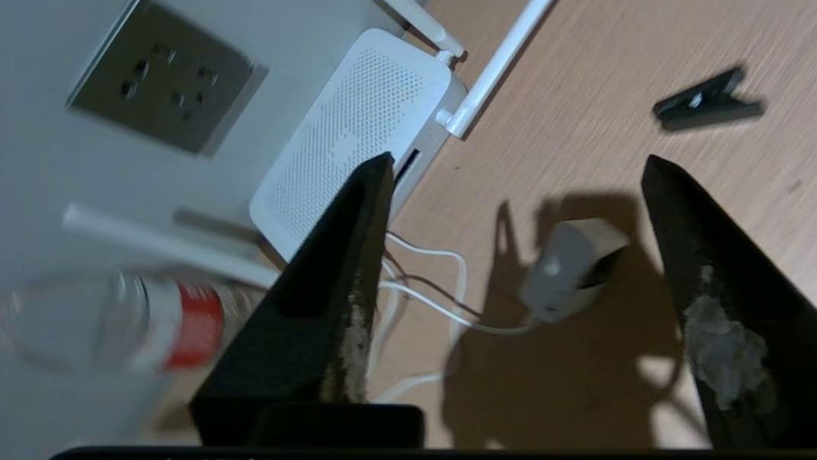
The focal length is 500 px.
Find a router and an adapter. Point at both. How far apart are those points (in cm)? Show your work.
Router: at (353, 138), depth ≈ 43.7 cm
Adapter: at (571, 269), depth ≈ 30.5 cm
Difference across the image ≈ 19.1 cm
Depth difference = 43.7 - 30.5 = 13.2 cm
Total distance = √(difference across the image² + depth difference²) = √(19.1² + 13.2²) = 23.2 cm
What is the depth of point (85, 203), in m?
0.365
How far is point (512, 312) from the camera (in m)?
0.360
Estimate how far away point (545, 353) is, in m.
0.339
